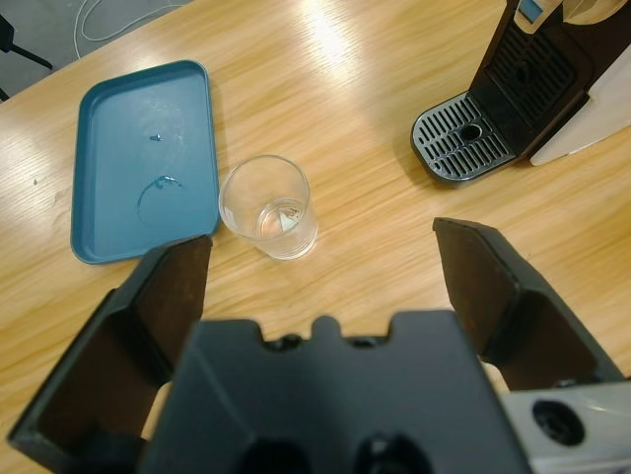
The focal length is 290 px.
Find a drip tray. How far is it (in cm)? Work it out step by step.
Pixel: (458, 145)
Edges: (434, 106), (480, 175)
Apparent size = sqrt((480 - 434)^2 + (175 - 106)^2) = 83 px
Physical size ≈ 8.3 cm
Depth = focal length * physical size / apparent size = 290 * 8.3 / 83 = 29.0 cm
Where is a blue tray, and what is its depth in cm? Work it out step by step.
Pixel: (145, 165)
Edges: (75, 168), (214, 155)
Apparent size = sqrt((214 - 75)^2 + (168 - 155)^2) = 140 px
Physical size ≈ 16.7 cm
Depth = focal length * physical size / apparent size = 290 * 16.7 / 140 = 34.6 cm
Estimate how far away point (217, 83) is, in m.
0.36
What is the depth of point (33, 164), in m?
0.36
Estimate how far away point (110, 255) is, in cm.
31.9
